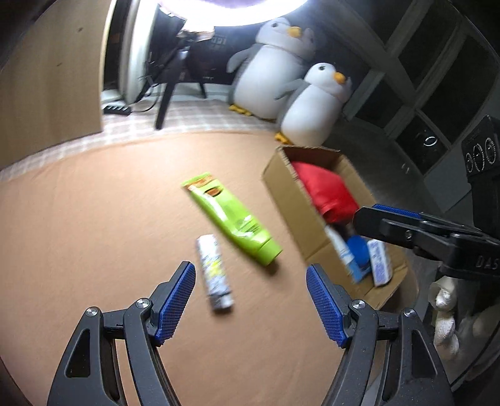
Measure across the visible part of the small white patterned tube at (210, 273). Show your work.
Physical span ≈ 2.3 cm
Endpoints: (203, 276), (224, 270)
Span in the image = √((224 - 203)² + (276 - 270)²) = 22 px
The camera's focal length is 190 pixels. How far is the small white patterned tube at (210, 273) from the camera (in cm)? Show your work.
Depth = focal length · physical span / span in the image = 190 · 2.3 / 22 = 19.9 cm
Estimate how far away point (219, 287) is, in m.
0.18
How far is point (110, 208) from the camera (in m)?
0.19
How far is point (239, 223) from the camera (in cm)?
22.7
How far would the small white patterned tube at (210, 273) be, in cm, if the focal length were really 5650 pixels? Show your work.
Depth = focal length · physical span / span in the image = 5650 · 2.3 / 22 = 590.7 cm
